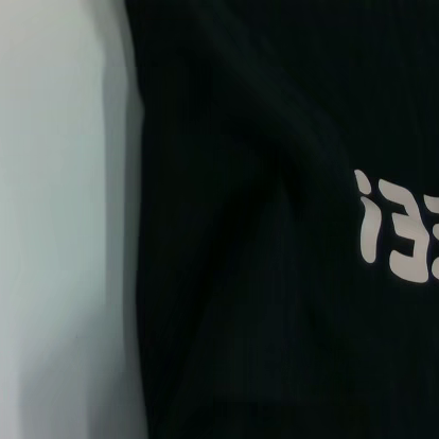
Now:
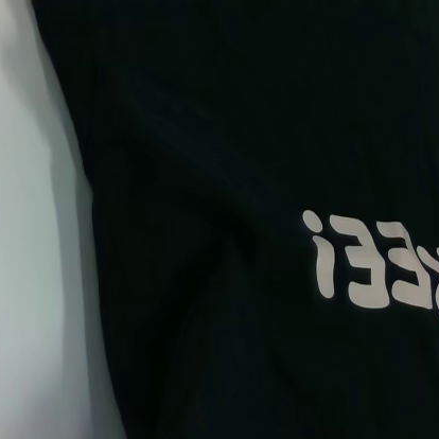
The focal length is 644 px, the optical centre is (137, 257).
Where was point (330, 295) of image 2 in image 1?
[371, 260]
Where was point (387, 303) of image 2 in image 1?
[426, 279]
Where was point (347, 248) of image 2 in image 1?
[394, 215]
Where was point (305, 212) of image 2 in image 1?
[356, 171]
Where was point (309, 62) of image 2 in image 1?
[375, 17]
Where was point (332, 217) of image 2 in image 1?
[381, 182]
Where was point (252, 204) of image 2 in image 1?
[311, 147]
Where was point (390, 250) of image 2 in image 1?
[435, 226]
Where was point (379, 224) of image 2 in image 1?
[426, 197]
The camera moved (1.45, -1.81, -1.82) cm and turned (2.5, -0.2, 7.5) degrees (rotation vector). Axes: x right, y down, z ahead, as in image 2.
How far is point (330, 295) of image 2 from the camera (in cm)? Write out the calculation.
Match in image 1: (371, 260)
Lens distortion: small
With the camera's turn undone = (371, 260) rotated by (-2.5, 0.2, -7.5) degrees = (374, 257)
Parallax in x = 374 - 330 = 44 px
Pixels from centre = 374 - 137 = 237 px
Depth = (focal length · move right - pixels from centre · move ahead) / parallax = (644 · 1.45 - 237 · (-1.82)) / 44 = (933.8 - (-431.34)) / 44 = 1365.14 / 44 = 31.0 cm
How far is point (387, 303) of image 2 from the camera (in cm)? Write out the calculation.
Match in image 1: (426, 279)
Lens distortion: small
With the camera's turn undone = (426, 279) rotated by (-2.5, 0.2, -7.5) degrees = (431, 269)
Parallax in x = 431 - 387 = 44 px
Pixels from centre = 431 - 137 = 294 px
Depth = (focal length · move right - pixels from centre · move ahead) / parallax = (644 · 1.45 - 294 · (-1.82)) / 44 = (933.8 - (-535.08)) / 44 = 1468.88 / 44 = 33.4 cm
